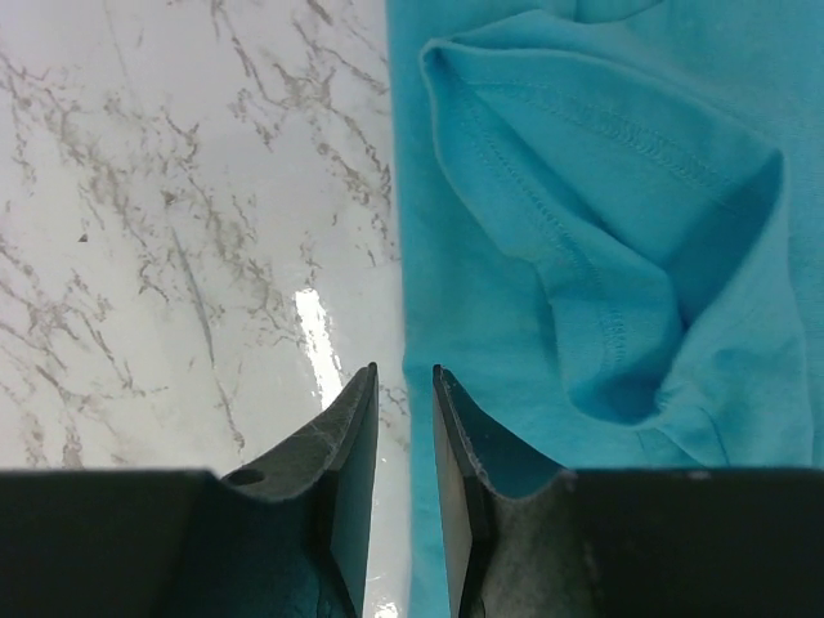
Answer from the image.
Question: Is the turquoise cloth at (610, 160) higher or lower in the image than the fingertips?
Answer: The turquoise cloth at (610, 160) is higher in the image.

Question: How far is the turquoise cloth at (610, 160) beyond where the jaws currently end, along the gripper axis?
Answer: To be level with the turquoise cloth, the gripper must still advance 5.3 cm.

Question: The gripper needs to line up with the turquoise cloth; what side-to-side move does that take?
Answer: The lateral shift required before the jaws line up with the turquoise cloth is 6.4 cm to the right.

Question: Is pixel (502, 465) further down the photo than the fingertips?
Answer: Yes.

